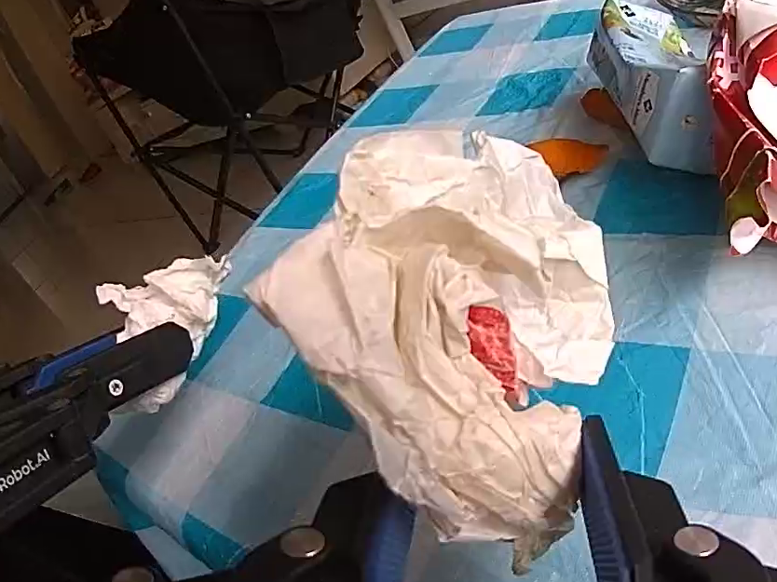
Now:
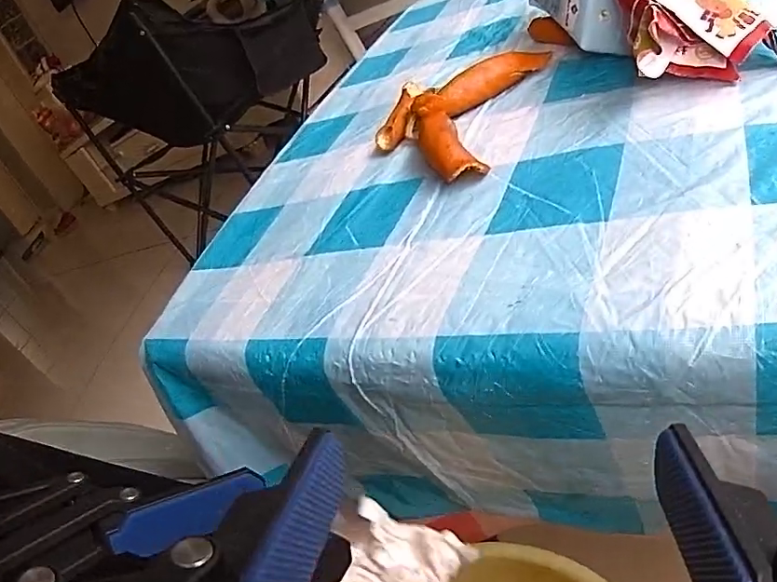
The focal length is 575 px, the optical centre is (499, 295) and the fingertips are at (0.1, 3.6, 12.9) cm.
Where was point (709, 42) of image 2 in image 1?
out of view
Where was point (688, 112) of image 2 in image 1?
out of view
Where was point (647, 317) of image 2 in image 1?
out of view
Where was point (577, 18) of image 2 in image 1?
[649, 119]
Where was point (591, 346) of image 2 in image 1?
out of view
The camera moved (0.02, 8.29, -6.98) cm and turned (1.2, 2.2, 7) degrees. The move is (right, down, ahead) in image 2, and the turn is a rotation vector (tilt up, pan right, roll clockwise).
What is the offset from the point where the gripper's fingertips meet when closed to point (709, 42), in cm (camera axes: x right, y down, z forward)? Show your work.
Same point in image 1: out of view, so can't triangulate
Estimated depth: about 24.0 cm
Right of the camera: about 9.9 cm
Down from the camera: about -12.0 cm
Offset = (right, down, depth) - fingertips = (9.9, -12.0, 24.0) - (0.1, 3.6, 12.9) = (9.8, -15.6, 11.1) cm
Between the fingers? no
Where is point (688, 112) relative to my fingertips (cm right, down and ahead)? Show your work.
Same point in image 1: out of view, so can't triangulate
Estimated depth: about 24.9 cm
Right of the camera: about 8.8 cm
Down from the camera: about -8.6 cm
Offset = (right, down, depth) - fingertips = (8.8, -8.6, 24.9) - (0.1, 3.6, 12.9) = (8.7, -12.2, 12.0) cm
Between the fingers? no
